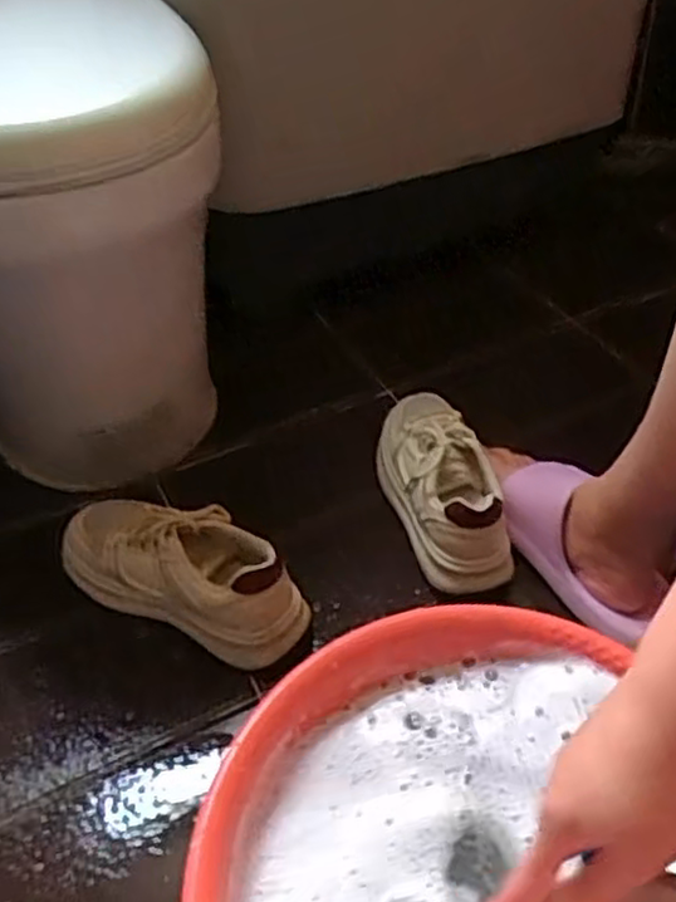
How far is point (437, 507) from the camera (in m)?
0.798
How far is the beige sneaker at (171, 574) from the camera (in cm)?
75.4
